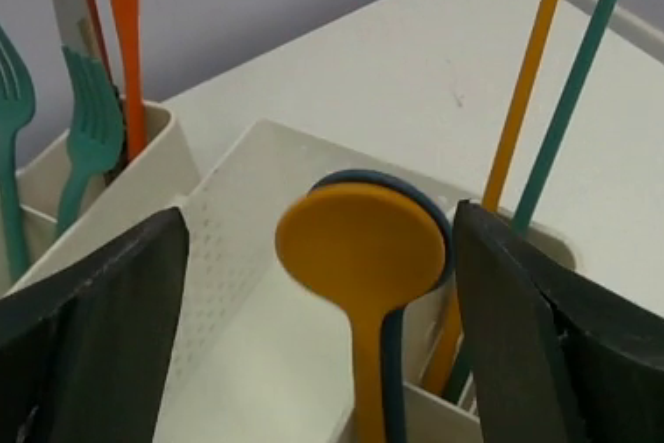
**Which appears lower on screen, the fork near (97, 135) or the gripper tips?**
The gripper tips.

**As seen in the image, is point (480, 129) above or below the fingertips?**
Above.

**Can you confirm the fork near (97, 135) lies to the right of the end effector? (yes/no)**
No.

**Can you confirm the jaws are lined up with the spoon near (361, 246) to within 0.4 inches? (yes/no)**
No.

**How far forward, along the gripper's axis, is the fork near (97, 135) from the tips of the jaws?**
About 3 inches.

